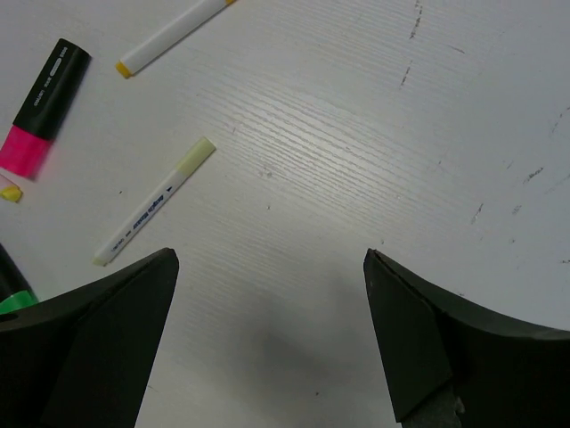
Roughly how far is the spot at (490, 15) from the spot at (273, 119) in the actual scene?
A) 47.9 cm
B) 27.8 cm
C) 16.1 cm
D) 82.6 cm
C)
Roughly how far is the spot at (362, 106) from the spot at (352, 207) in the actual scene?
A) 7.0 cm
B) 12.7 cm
A)
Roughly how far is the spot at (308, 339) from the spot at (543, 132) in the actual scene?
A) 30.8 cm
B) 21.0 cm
B)
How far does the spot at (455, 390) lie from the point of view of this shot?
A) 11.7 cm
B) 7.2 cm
B)
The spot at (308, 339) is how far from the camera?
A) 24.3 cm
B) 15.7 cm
A)
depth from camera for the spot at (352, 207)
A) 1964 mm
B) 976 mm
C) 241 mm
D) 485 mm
C)
